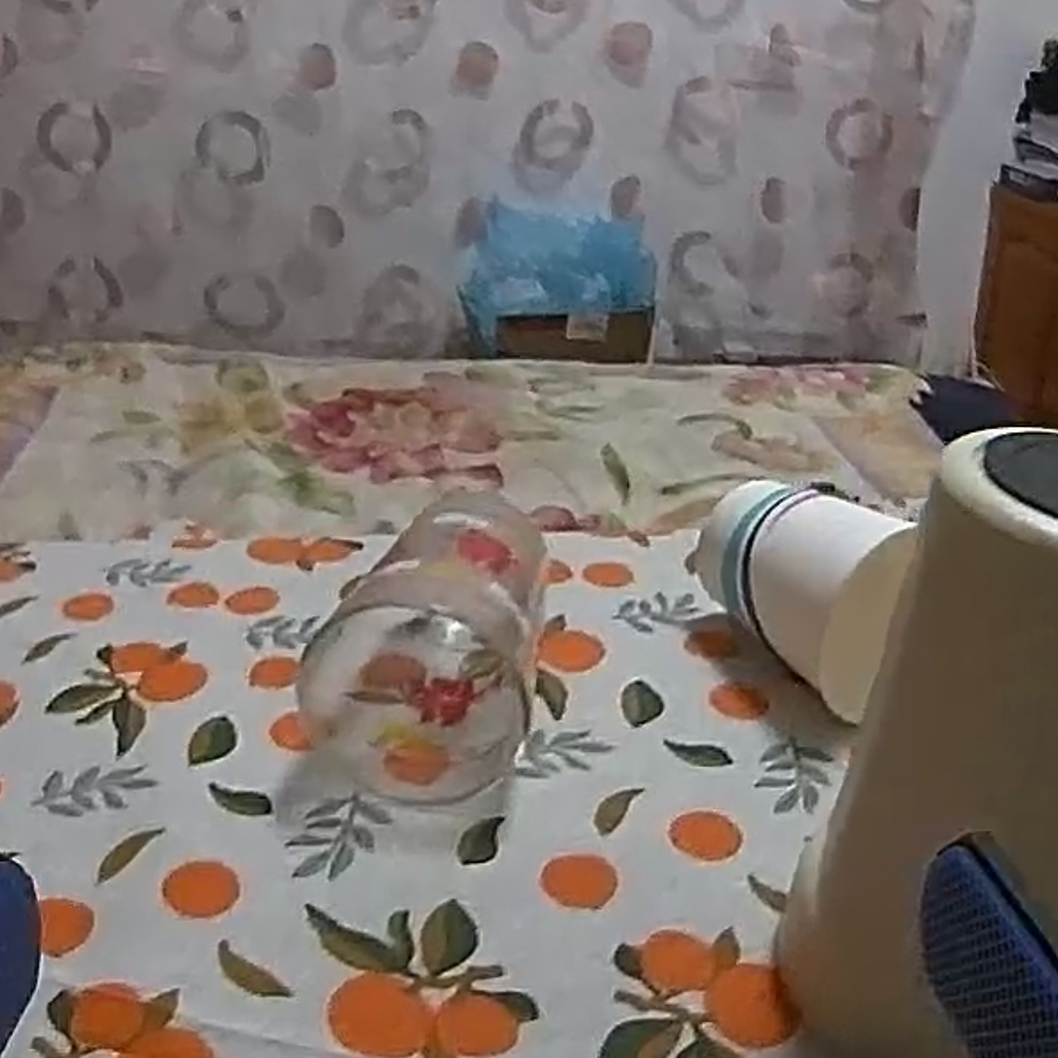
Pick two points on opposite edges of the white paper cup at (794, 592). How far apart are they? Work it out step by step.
Real span ≈ 5.7 cm
Edges: (772, 650), (832, 493)
Apparent span = √((832 - 772)² + (650 - 493)²) = 168 px
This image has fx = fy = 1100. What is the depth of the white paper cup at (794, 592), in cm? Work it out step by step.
Depth = focal length · real span / apparent span = 1100 · 5.7 / 168 = 37.3 cm
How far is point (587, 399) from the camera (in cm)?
144.6
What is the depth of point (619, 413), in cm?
140.4
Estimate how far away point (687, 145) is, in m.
2.108
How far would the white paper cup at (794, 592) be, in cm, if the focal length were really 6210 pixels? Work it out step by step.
Depth = focal length · real span / apparent span = 6210 · 5.7 / 168 = 210.7 cm
